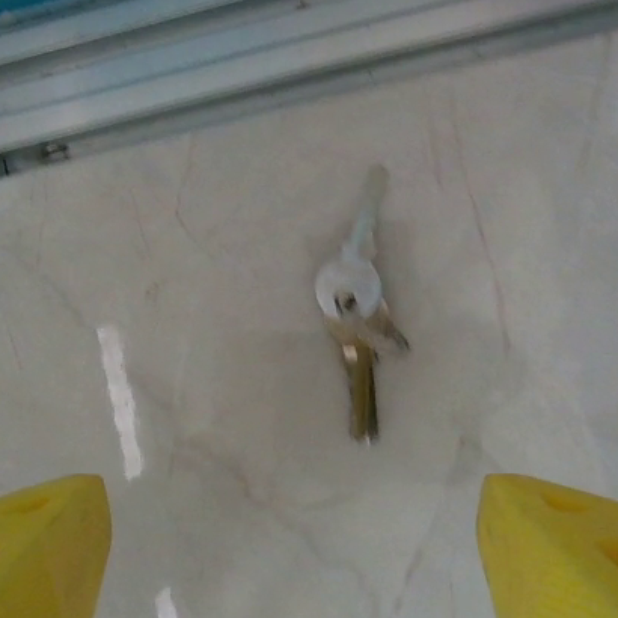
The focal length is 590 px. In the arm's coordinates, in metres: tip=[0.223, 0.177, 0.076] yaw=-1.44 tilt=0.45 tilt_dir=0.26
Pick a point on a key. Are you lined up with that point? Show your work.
Key: pixel (350, 288)
Spot straight below the gripper: (306, 416)
Offset right in the image ~ 0.011 m
Offset up in the image ~ 0.033 m
Image right, in the arm's axes = (cos(yaw), sin(yaw)) = (cos(-1.44), sin(-1.44)) = (0.130, -0.991)
Image up, in the arm's axes = (-sin(yaw), cos(yaw)) = (0.991, 0.130)
Move = offset right * image right + offset up * image up = 0.011 * (0.130, -0.991) + 0.033 * (0.991, 0.130) = (0.034, -0.007) m
Target = tip + move = (0.223, 0.177) + (0.034, -0.007) = (0.257, 0.170) m
Distance to move = sqrt(0.034**2 + (-0.007)**2) = 0.035 m
Lined up (within 0.02 m)? 0.035 >= 0.02, so no
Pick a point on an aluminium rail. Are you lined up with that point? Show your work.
Aluminium rail: pixel (312, 39)
Spot straight below the gripper: (306, 416)
Offset right in the image ~ 0.002 m
Offset up in the image ~ 0.101 m
Image right, in the arm's axes = (cos(yaw), sin(yaw)) = (cos(-1.44), sin(-1.44)) = (0.130, -0.991)
Image up, in the arm's axes = (-sin(yaw), cos(yaw)) = (0.991, 0.130)
Move = offset right * image right + offset up * image up = 0.002 * (0.130, -0.991) + 0.101 * (0.991, 0.130) = (0.100, 0.011) m
Target = tip + move = (0.223, 0.177) + (0.100, 0.011) = (0.323, 0.188) m
Distance to move = sqrt(0.100**2 + 0.011**2) = 0.101 m
Lined up (within 0.02 m)? 0.101 >= 0.02, so no
